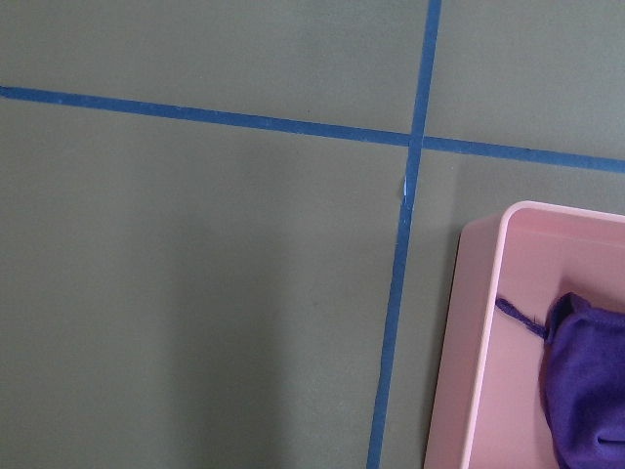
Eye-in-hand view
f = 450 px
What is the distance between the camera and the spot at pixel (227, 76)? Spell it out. thirty-six centimetres
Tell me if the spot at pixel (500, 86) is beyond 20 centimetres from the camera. yes
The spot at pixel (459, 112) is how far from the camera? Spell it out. thirty-six centimetres
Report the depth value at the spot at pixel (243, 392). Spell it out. thirty-seven centimetres
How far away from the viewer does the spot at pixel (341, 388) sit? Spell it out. thirty-seven centimetres
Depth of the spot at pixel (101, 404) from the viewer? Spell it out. thirty-seven centimetres
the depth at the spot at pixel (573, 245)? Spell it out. thirty-six centimetres
